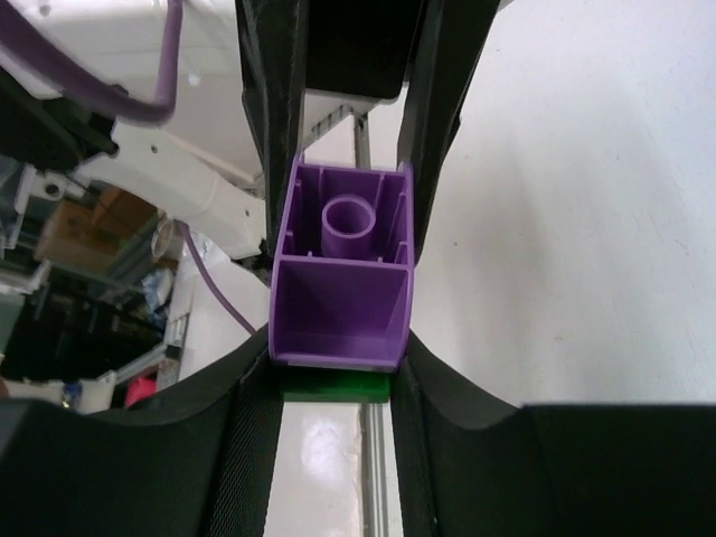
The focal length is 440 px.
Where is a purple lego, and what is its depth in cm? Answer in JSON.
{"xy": [344, 263], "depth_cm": 10.4}
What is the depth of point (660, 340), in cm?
32.2
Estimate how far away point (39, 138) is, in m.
0.318
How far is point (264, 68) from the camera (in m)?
0.115
